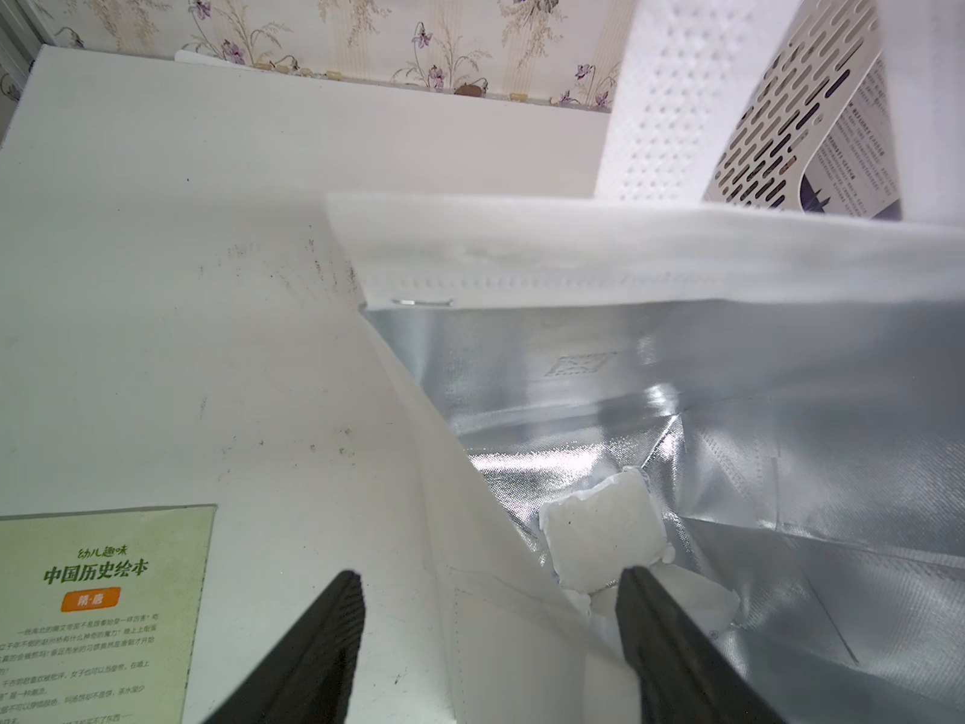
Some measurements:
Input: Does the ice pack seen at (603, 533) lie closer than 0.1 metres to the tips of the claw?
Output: No
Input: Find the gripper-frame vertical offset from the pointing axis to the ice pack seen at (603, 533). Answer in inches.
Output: Down: 6.1 inches
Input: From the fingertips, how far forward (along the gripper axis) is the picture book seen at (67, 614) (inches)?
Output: Roughly 3.7 inches
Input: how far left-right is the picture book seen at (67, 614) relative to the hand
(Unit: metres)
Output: Left: 0.262 metres
